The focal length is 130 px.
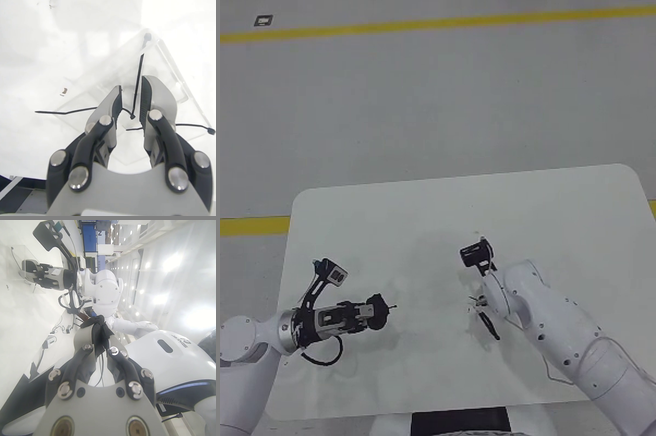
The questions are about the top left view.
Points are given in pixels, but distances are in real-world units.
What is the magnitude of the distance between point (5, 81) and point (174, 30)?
170mm

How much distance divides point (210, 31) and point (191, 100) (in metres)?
0.074

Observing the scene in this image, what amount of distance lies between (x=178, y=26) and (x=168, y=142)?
91mm

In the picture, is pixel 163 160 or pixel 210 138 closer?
pixel 163 160

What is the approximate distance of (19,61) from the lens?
0.133 m

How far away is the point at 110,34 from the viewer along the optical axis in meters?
0.104

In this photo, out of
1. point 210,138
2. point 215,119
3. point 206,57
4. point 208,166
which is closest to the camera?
point 208,166

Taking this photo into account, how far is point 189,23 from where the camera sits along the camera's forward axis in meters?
0.088

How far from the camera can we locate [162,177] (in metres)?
0.063

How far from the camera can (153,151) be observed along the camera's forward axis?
84mm

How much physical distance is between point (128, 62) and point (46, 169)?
231 mm

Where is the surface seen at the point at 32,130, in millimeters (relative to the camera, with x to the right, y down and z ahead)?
(-94, 25, 197)

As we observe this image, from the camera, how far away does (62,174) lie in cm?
7.5

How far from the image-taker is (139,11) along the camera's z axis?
8.9 centimetres

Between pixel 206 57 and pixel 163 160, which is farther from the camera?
pixel 206 57

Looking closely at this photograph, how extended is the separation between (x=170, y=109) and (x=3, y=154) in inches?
9.98

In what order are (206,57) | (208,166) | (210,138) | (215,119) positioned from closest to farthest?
1. (208,166)
2. (206,57)
3. (215,119)
4. (210,138)

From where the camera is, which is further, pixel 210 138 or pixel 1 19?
pixel 210 138

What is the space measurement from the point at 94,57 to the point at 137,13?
5.3 cm

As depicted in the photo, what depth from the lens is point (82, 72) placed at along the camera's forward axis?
132 millimetres

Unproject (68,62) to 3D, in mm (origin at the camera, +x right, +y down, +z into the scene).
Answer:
(-37, -44, 127)

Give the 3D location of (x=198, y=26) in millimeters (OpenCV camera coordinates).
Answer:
(76, -68, 88)

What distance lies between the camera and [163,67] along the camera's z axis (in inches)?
4.55
